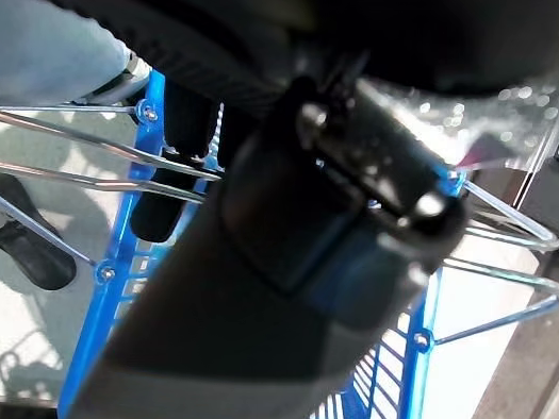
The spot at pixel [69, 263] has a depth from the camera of 21 in.
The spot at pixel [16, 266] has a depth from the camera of 20 in.
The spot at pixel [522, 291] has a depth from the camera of 32 in.
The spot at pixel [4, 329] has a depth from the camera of 20 in.
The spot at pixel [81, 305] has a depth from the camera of 21 in.
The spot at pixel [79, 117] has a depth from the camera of 20 in.
